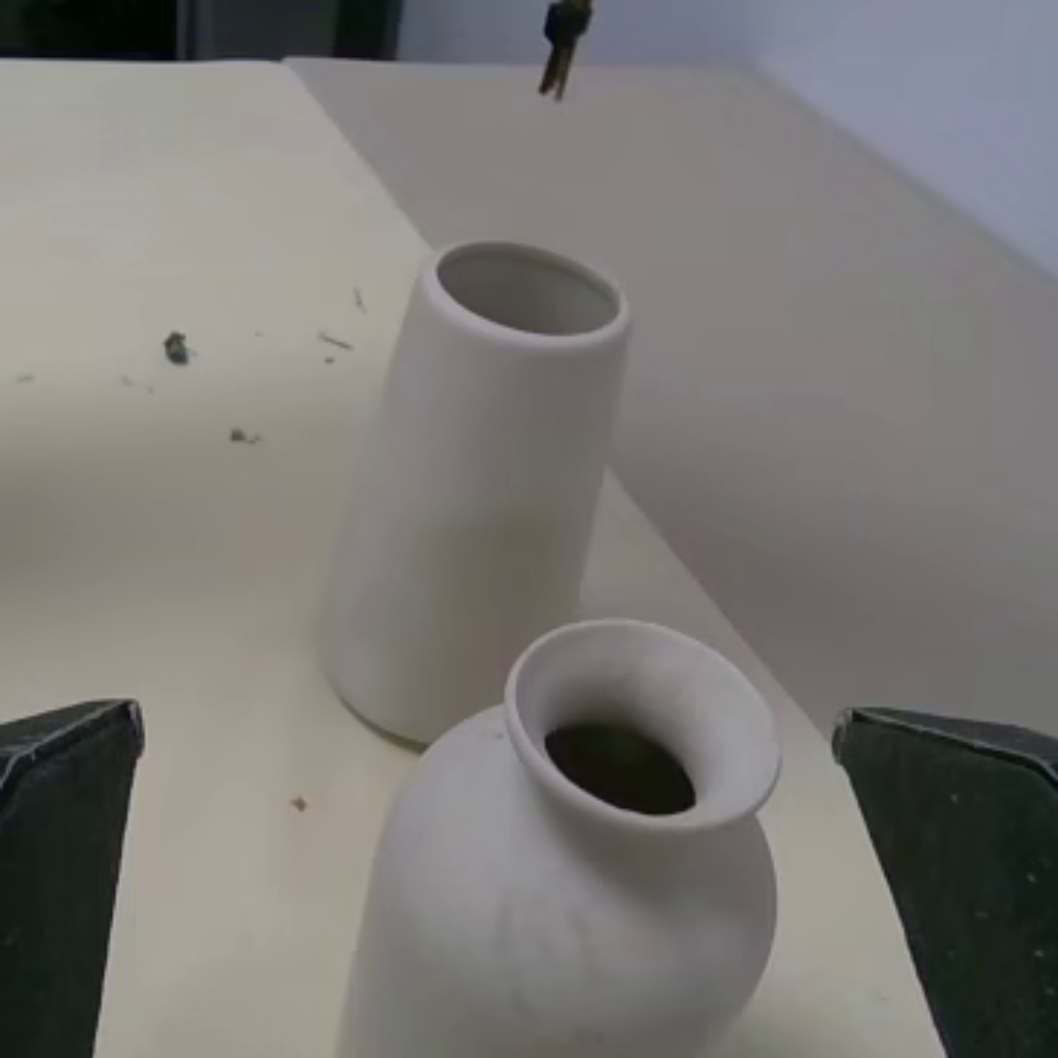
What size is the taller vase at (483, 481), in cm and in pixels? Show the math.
True size ≈ 14.4 cm
Endpoints: (411, 736), (549, 254)
Apparent size = sqrt((549 - 411)^2 + (736 - 254)^2) = 501 px
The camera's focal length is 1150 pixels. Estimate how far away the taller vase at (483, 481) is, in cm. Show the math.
Depth = focal length * true size / apparent size = 1150 * 14.4 / 501 = 33.1 cm
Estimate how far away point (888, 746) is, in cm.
9.7
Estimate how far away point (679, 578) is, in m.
0.439
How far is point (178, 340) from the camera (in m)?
0.502
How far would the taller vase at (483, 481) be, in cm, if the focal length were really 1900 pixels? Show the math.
Depth = focal length * true size / apparent size = 1900 * 14.4 / 501 = 54.6 cm
